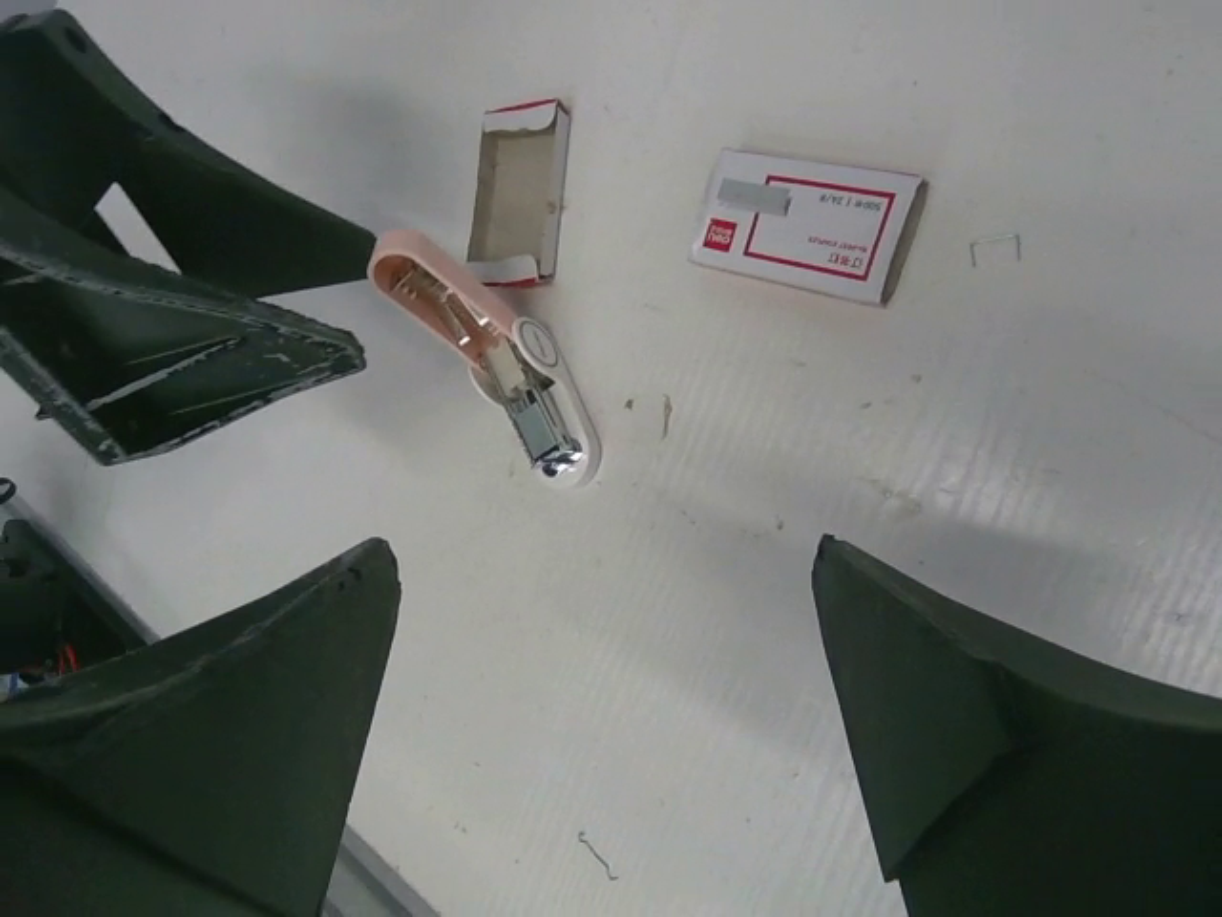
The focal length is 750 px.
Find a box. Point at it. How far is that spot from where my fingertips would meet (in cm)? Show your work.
Where the fingertips would meet: at (606, 552), depth: about 14.9 cm
Box: at (816, 228), depth: about 23.1 cm
Ahead = object depth - fingertip depth = 23.1 - 14.9 = 8.2 cm
Right of the fingertips: about 6.5 cm
Down from the fingertips: about -9.1 cm
Distance = sqrt(ahead^2 + right^2 + down^2) = sqrt(8.2^2 + 6.5^2 + (-9.1)^2) = 13.9 cm
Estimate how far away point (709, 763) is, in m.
0.26
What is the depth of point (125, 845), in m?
0.07
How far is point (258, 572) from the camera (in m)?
0.39
